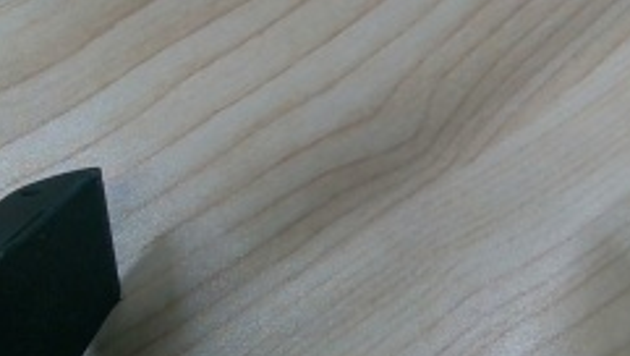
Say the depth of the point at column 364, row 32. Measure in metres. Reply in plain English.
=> 0.155 meters.
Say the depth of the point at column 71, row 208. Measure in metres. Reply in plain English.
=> 0.081 meters.
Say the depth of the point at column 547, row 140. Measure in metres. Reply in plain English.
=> 0.139 meters.
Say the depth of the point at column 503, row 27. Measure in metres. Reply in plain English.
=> 0.155 meters.
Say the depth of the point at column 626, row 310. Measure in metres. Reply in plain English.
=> 0.120 meters.
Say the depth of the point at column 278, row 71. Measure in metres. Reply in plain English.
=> 0.150 meters.
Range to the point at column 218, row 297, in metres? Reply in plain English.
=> Estimated at 0.125 meters.
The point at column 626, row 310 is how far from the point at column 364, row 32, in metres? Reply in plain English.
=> Straight line: 0.094 meters.
